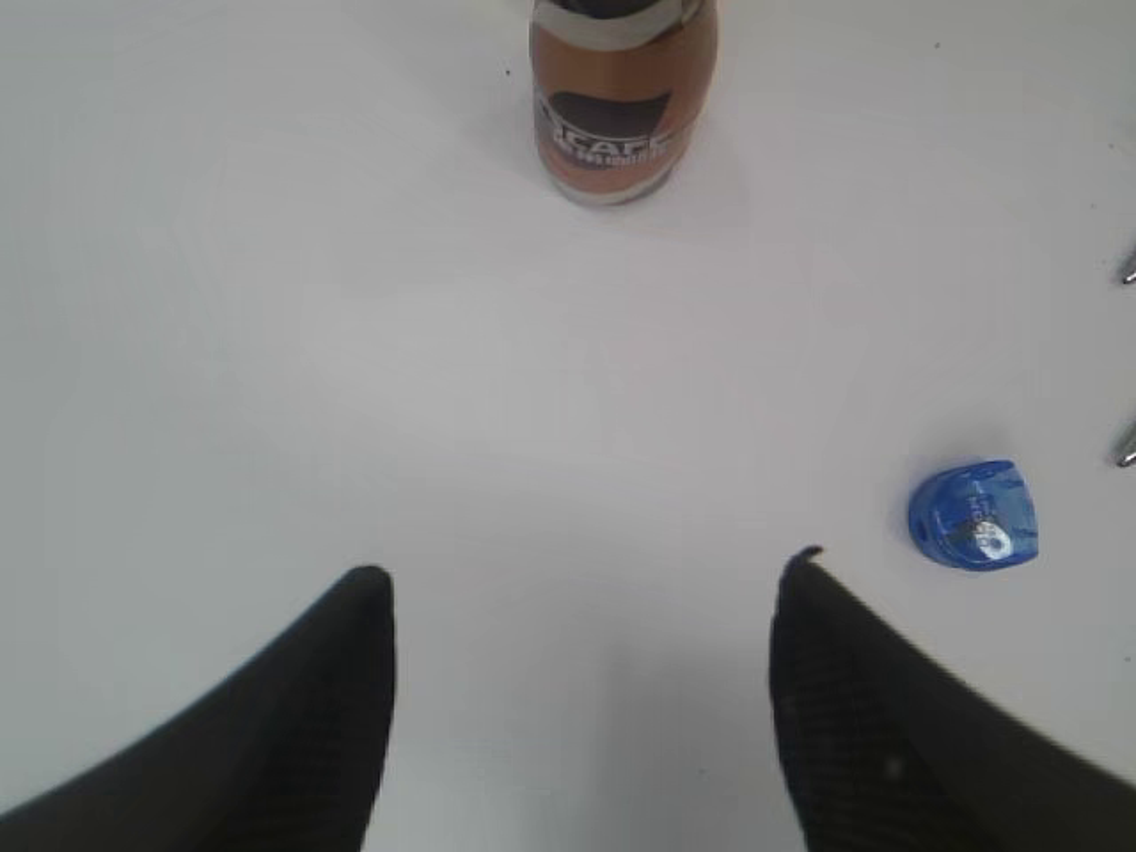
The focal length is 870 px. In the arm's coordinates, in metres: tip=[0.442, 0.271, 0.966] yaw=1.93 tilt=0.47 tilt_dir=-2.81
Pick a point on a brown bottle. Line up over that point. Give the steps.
Brown bottle: at (622, 66)
Where the gripper would land: (570, 541)
Gap right in the image ≈ 0.012 m
Gap up in the image ≈ 0.133 m
Image right, in the arm's axes = (cos(yaw), sin(yaw)) = (cos(1.93), sin(1.93)) = (-0.352, 0.936)
Image up, in the arm's axes = (-sin(yaw), cos(yaw)) = (-0.936, -0.352)
Move = gap right · image right + gap up · image up = 0.012 · (-0.352, 0.936) + 0.133 · (-0.936, -0.352) = (-0.129, -0.036) m
Target = tip + move = (0.442, 0.271) + (-0.129, -0.036) = (0.313, 0.235) m
Length of the move = √((-0.129)² + (-0.036)²) = 0.134 m
Already lined up (within 0.02 m)? 0.134 ≥ 0.02, so no
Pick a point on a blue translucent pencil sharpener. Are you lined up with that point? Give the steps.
Blue translucent pencil sharpener: at (971, 519)
Where the gripper would land: (570, 541)
Gap right in the image ≈ 0.138 m
Gap up in the image ≈ 0.010 m
Image right, in the arm's axes = (cos(yaw), sin(yaw)) = (cos(1.93), sin(1.93)) = (-0.352, 0.936)
Image up, in the arm's axes = (-sin(yaw), cos(yaw)) = (-0.936, -0.352)
Move = gap right · image right + gap up · image up = 0.138 · (-0.352, 0.936) + 0.010 · (-0.936, -0.352) = (-0.058, 0.126) m
Target = tip + move = (0.442, 0.271) + (-0.058, 0.126) = (0.384, 0.397) m
Length of the move = √((-0.058)² + 0.126²) = 0.139 m
Lined up (within 0.02 m)? 0.139 ≥ 0.02, so no
